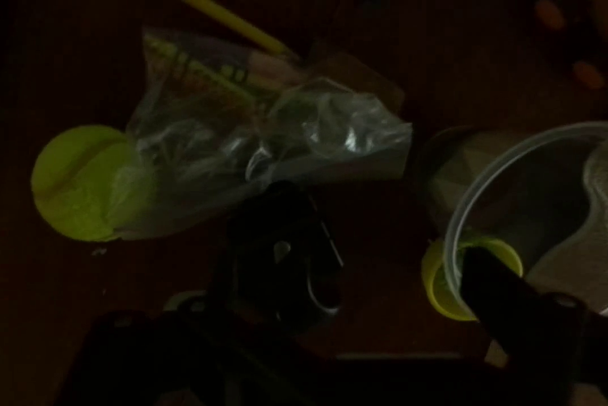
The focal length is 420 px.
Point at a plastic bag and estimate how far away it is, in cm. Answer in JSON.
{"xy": [242, 124], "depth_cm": 20.3}
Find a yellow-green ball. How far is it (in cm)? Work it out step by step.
Location: (93, 185)
Edges: (49, 223), (130, 144)
Size in the image = sqrt((130 - 49)^2 + (223 - 144)^2) = 113 px
Physical size: about 6.0 cm
Distance from the camera = focal length * physical size / size in the image = 420 * 6.0 / 113 = 22.3 cm
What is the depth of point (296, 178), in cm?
22.0
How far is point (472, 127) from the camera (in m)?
0.259
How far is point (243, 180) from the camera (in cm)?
21.1
